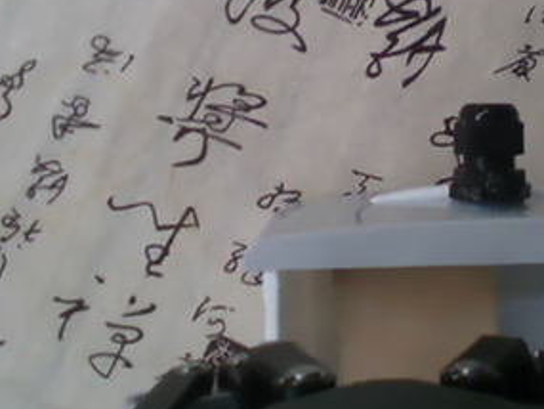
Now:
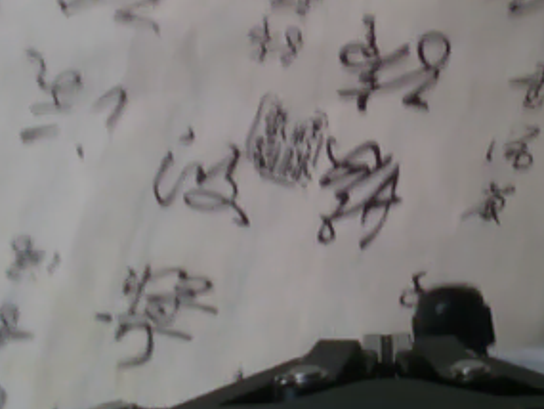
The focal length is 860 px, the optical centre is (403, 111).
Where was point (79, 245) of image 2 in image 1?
[151, 49]
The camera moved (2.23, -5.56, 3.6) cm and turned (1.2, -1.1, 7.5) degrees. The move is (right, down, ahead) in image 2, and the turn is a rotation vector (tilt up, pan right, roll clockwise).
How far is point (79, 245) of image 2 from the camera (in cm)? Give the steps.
Same point in image 1: (151, 49)
Lens distortion: small
Corrected for the turn = (151, 49) rotated by (-1.2, 1.1, -7.5) degrees = (164, 99)
Parallax in y = 99 − 245 = -146 px
Pixels from centre = 99 − 111 = -12 px
Depth = (focal length × move down − pixels from centre × move ahead) / parallax = (860 × (-5.56) − (-12) × 3.6) / (-146) = (-4781.6 − (-43.2)) / (-146) = -4738.4 / (-146) = 32.5 cm
